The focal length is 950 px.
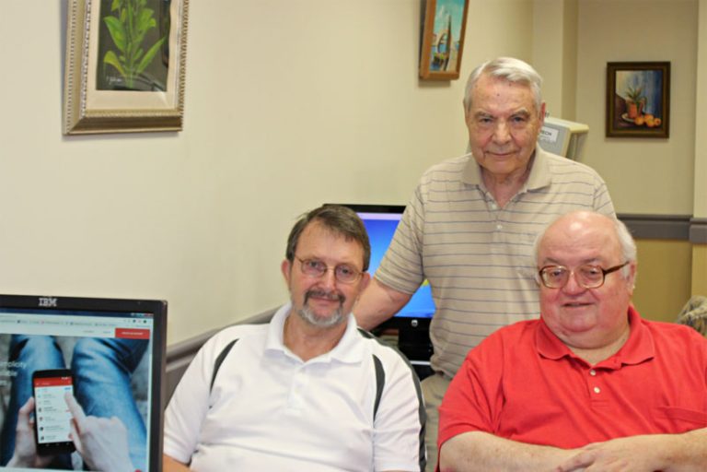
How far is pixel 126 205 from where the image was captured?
7.53 feet

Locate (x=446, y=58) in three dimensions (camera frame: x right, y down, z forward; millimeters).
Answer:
(447, -847, 4531)

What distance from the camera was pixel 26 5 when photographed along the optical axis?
6.20 feet

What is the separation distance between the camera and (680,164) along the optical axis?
691 centimetres

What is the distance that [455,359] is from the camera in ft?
9.07

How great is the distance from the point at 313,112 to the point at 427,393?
111 cm

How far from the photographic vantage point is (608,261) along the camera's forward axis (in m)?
2.22

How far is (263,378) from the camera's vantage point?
86.7 inches

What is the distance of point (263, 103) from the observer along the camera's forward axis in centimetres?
299

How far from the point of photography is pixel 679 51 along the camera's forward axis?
6898 millimetres

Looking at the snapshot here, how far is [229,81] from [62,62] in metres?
0.80

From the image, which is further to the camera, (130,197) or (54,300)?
(130,197)

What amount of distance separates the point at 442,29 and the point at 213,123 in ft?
6.55

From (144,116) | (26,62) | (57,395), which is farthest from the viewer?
(144,116)

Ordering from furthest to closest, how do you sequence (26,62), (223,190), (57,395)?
(223,190)
(26,62)
(57,395)

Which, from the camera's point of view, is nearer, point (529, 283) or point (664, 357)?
point (664, 357)

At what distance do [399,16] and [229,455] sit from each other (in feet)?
8.21

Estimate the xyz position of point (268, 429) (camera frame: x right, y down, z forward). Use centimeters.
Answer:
(-19, 44, 216)

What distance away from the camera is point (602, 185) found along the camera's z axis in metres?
2.73

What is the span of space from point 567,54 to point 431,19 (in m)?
2.63

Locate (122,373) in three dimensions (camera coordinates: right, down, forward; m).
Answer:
(-0.38, 0.23, 1.57)

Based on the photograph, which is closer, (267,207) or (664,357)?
(664,357)

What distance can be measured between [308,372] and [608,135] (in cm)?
532
